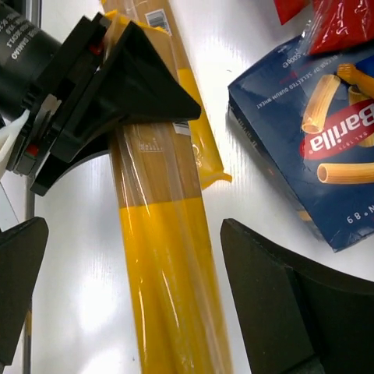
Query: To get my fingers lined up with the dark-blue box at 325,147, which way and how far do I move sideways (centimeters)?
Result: 18.0 cm right
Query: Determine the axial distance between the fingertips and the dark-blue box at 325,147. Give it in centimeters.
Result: 13.7 cm
